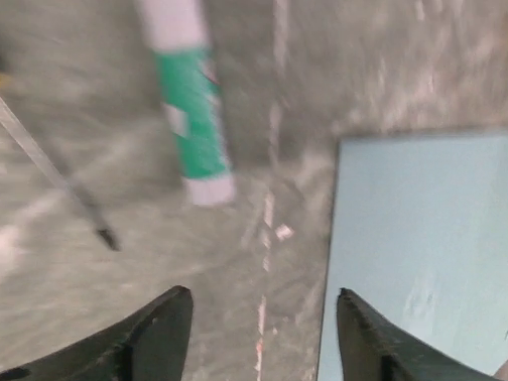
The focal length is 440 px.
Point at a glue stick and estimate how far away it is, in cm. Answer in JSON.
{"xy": [175, 24], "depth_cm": 14.6}
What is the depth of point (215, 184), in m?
0.176
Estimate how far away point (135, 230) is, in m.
0.190
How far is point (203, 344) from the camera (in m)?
0.231
